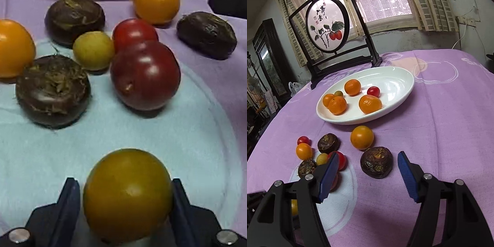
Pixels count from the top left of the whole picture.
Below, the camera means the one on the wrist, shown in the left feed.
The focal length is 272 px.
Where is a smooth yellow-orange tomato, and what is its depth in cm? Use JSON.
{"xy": [127, 194], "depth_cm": 9.7}
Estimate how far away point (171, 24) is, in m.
0.215
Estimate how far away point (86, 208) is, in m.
0.106
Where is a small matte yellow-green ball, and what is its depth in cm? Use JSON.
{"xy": [93, 50], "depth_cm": 16.0}
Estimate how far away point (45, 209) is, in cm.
9.4
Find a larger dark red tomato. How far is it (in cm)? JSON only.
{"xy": [145, 75], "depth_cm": 13.8}
